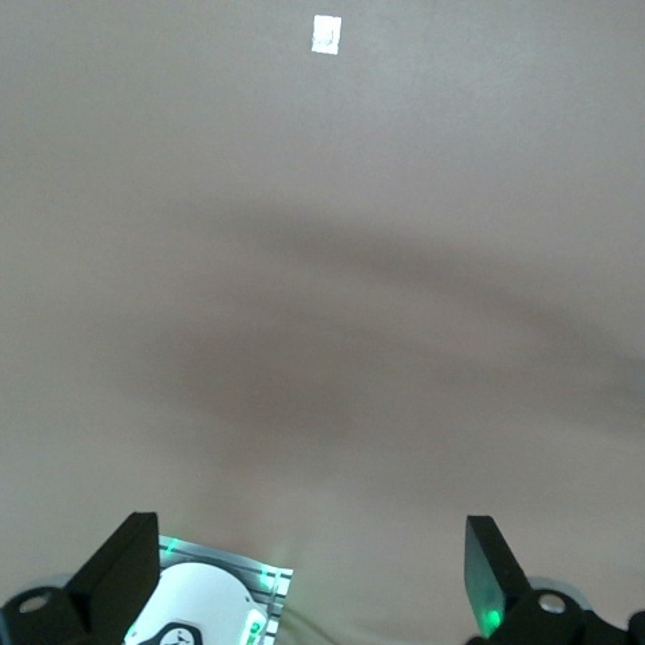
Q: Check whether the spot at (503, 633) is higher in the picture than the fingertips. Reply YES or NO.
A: NO
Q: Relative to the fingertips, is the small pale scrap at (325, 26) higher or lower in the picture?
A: higher
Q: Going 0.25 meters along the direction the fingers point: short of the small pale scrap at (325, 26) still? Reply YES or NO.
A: YES
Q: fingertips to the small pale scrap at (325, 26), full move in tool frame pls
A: left: 0.009 meters, up: 0.306 meters and forward: 0.329 meters
